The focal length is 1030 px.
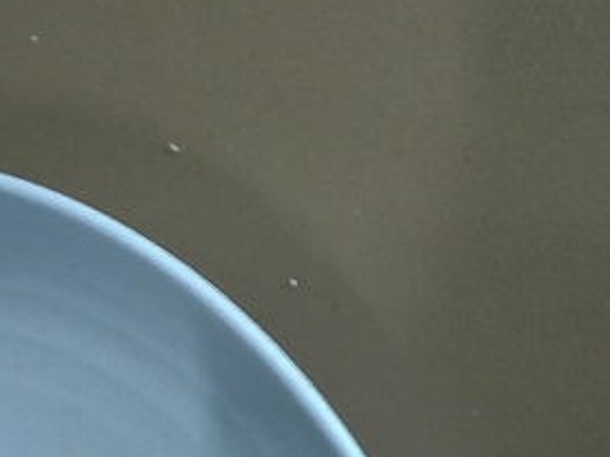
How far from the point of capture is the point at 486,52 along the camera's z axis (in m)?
0.178

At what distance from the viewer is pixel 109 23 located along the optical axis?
20.2 cm

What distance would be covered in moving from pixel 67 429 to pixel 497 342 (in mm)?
82

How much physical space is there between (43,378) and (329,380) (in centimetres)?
5.4

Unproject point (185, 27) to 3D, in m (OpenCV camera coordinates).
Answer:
(-0.023, -0.038, 0.197)

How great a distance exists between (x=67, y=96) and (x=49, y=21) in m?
0.016

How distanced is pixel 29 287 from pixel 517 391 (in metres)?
0.090

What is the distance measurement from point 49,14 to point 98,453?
0.281 feet

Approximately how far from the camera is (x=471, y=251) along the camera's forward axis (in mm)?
177

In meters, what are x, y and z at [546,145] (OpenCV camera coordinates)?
(0.042, -0.014, 0.174)

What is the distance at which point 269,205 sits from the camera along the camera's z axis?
0.190 metres

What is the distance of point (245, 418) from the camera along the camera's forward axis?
0.592 ft

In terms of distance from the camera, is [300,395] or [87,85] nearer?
[300,395]

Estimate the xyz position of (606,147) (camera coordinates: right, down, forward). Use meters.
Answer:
(0.051, -0.014, 0.170)

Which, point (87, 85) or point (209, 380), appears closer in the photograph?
point (209, 380)

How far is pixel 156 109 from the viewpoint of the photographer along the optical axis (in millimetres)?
198

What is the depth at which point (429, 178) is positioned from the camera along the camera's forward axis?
7.10 inches

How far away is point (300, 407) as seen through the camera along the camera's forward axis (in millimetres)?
174

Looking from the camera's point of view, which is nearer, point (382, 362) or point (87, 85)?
point (382, 362)

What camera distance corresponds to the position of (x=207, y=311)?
0.591ft

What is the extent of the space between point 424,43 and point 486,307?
4.8 centimetres
